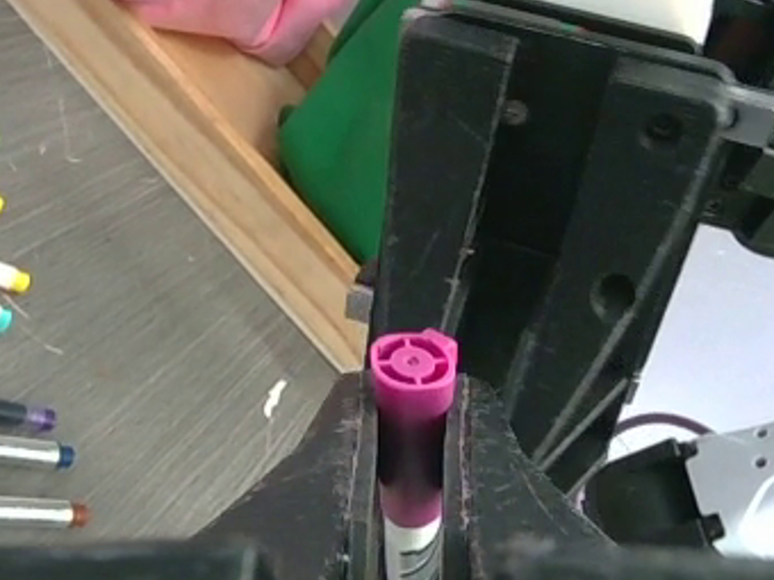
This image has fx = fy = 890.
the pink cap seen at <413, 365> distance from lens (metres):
0.12
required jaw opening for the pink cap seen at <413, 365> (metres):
0.01
